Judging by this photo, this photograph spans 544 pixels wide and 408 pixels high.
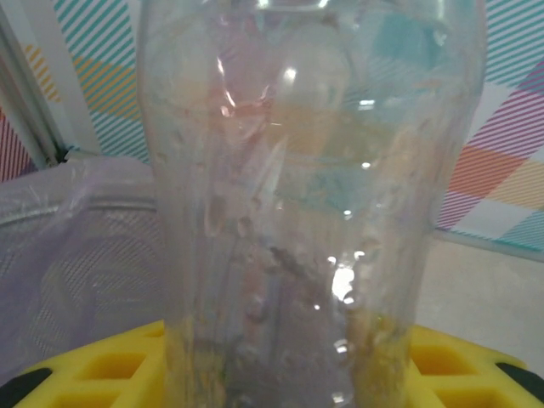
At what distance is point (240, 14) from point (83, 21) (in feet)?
0.826

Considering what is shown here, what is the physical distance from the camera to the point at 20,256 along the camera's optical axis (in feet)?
0.536

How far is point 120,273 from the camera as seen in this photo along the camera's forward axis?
0.205m

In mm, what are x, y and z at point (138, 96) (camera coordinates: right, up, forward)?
(-176, 148, 453)

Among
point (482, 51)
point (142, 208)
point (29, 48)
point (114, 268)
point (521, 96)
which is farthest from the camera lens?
point (29, 48)

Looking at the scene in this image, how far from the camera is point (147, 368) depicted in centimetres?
6.3

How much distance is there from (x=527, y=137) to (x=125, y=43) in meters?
0.509

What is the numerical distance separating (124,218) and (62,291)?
69 mm

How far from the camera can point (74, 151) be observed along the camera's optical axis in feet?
1.793

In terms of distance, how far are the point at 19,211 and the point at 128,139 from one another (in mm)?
393

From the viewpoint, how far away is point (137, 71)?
0.422 metres

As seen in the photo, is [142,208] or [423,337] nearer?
[423,337]

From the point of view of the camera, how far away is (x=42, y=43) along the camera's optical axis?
16.13 inches

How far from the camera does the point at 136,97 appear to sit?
45.5cm

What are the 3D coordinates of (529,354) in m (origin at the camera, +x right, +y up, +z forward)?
(0.364, -0.207, 0.460)

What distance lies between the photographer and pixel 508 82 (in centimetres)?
36.6

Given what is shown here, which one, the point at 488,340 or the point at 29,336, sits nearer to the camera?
the point at 29,336
